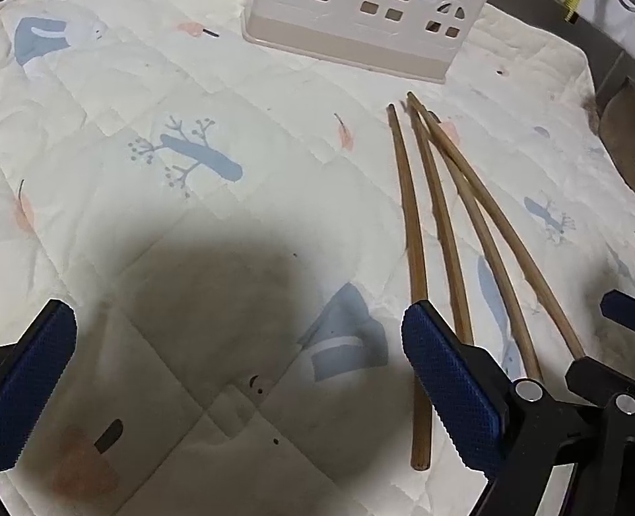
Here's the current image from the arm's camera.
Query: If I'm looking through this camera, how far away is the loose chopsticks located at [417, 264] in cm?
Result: 20
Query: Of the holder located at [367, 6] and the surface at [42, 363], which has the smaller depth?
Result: surface at [42, 363]
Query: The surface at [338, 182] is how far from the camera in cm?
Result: 21
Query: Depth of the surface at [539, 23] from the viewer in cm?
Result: 40
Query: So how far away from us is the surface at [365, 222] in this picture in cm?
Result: 20
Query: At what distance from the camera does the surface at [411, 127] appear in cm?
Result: 26
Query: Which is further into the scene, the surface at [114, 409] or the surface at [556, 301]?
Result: surface at [556, 301]
